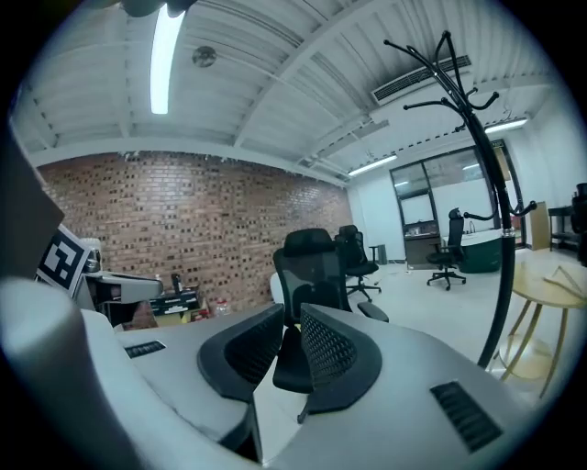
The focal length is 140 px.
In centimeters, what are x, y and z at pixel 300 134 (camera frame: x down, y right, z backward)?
(-228.5, 19.7, -284.9)

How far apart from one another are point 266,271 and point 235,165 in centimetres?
221.1

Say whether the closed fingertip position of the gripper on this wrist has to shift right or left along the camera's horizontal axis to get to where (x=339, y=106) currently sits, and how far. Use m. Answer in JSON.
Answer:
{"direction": "right", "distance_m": 0.923}

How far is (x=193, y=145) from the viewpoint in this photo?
2028 millimetres

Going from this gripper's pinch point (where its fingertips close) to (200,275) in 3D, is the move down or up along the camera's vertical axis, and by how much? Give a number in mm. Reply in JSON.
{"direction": "down", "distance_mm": 615}

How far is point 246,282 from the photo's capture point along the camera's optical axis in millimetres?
2408

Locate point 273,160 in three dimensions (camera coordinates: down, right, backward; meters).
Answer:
(-1.785, -0.440, -3.181)

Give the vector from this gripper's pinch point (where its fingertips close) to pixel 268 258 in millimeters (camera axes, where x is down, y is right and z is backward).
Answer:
(447, -465, -2655)

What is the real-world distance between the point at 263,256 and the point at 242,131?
2.447 meters

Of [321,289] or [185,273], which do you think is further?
[185,273]

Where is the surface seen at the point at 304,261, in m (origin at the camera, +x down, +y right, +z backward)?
(0.234, 0.111, -1.169)

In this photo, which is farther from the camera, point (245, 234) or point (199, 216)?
point (245, 234)

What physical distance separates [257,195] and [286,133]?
159.0 centimetres

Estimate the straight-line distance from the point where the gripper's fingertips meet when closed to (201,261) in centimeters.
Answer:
238.8

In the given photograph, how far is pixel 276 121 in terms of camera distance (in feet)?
7.769

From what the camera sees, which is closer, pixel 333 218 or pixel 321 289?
pixel 321 289

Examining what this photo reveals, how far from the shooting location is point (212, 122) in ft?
6.694

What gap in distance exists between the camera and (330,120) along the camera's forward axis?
245.4 cm

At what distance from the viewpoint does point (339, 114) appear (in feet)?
7.460

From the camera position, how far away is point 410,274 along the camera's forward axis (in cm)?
300.6

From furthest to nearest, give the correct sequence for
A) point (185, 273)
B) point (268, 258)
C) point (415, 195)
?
point (415, 195)
point (268, 258)
point (185, 273)

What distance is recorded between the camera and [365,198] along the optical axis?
5063mm

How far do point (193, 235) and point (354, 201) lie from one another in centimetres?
553.2

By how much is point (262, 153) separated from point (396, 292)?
4.271 metres

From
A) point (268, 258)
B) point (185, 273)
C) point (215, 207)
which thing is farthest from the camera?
point (268, 258)

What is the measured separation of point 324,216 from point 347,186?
2307 millimetres

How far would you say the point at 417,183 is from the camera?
3.721m
